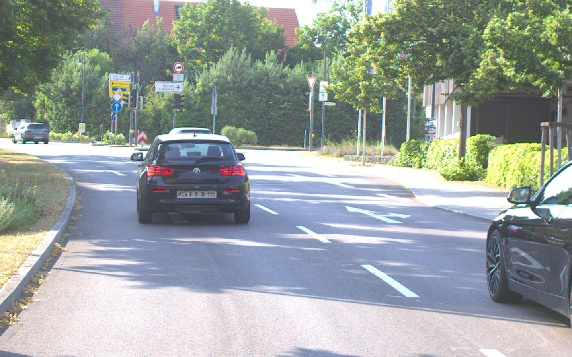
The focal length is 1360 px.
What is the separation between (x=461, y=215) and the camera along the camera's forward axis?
24925 mm

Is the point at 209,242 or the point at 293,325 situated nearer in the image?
the point at 293,325

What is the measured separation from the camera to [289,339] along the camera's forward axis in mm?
10069

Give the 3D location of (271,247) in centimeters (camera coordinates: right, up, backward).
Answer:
(-19, -89, -1769)

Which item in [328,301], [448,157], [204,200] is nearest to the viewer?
[328,301]

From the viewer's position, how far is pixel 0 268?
44.7 feet

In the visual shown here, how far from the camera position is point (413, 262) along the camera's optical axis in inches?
631

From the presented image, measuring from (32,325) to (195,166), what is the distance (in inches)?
399

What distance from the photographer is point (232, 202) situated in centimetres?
2089

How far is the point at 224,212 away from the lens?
68.4 ft

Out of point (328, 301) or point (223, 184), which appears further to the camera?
point (223, 184)

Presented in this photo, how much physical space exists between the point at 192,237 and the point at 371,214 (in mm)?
6545

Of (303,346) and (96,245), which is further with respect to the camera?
(96,245)

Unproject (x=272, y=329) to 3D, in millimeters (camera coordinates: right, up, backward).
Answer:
(-107, -1156, -10519)

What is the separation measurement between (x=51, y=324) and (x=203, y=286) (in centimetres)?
291

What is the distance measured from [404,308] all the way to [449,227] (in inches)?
392

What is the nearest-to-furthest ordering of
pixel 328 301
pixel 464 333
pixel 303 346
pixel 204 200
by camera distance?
pixel 303 346, pixel 464 333, pixel 328 301, pixel 204 200

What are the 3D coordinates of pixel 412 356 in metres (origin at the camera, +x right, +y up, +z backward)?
(0.85, -1.19, -9.21)

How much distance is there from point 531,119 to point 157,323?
6570 cm

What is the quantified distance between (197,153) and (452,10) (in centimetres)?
1827

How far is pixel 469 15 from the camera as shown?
37.9 meters

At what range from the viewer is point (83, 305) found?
38.6 ft

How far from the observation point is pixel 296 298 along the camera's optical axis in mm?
12361
